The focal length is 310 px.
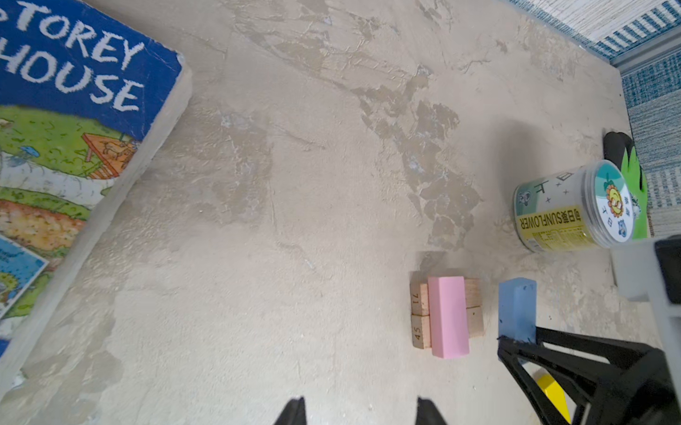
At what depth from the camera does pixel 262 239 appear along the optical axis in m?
0.226

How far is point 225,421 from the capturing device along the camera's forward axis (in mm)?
199

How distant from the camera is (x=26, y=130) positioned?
0.157 metres

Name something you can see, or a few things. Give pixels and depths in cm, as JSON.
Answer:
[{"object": "blue paperback", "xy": [28, 99], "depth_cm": 16.0}]

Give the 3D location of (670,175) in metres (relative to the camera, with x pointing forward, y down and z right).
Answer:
(0.542, -0.065, 0.618)

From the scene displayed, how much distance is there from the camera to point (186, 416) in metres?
0.191

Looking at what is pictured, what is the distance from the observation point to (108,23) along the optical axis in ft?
0.577

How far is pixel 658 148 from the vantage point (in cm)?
55.8

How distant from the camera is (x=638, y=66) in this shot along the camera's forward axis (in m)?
0.584

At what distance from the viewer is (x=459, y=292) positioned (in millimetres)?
261

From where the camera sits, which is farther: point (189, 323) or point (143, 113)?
point (189, 323)

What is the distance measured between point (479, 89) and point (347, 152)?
20.9 centimetres

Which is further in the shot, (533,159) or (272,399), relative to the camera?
(533,159)

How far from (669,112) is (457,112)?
53.5cm

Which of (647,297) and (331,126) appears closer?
(647,297)

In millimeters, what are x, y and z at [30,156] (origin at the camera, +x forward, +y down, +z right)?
(156, -24, -144)

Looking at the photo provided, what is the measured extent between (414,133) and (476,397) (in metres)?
0.246

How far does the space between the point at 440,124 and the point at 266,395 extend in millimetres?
278
